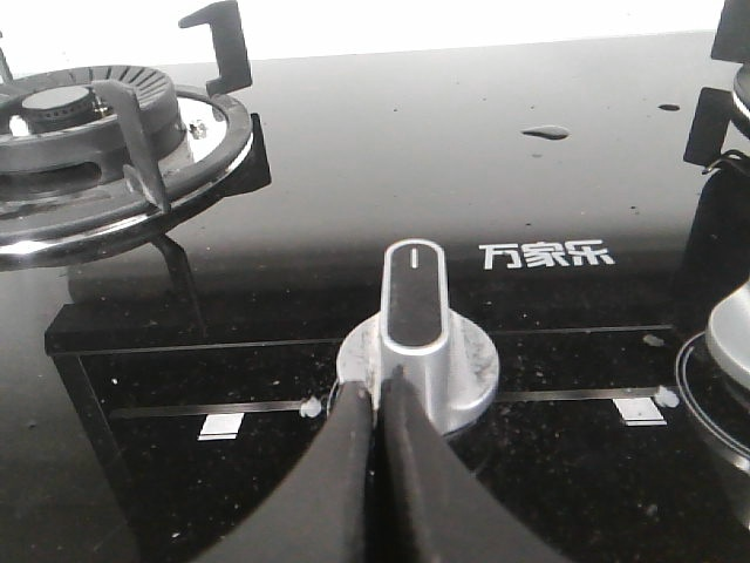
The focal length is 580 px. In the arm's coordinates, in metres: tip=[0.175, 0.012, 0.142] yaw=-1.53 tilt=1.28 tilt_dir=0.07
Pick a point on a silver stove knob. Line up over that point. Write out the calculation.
Silver stove knob: pixel (417, 339)
Spot straight below the gripper: (381, 514)
Error right in the picture ≈ 0.011 m
Error up in the picture ≈ 0.016 m
Picture right, in the arm's axes = (cos(yaw), sin(yaw)) = (cos(-1.53), sin(-1.53)) = (0.041, -0.999)
Picture up, in the arm's axes = (-sin(yaw), cos(yaw)) = (0.999, 0.041)
Move = error right · picture right + error up · picture up = 0.011 · (0.041, -0.999) + 0.016 · (0.999, 0.041) = (0.016, -0.010) m
New position = tip + move = (0.175, 0.012) + (0.016, -0.010) = (0.191, 0.002) m
Distance to move = √(0.016² + (-0.010)²) = 0.019 m
Already lined up (within 0.02 m)? 0.019 < 0.02, so yes
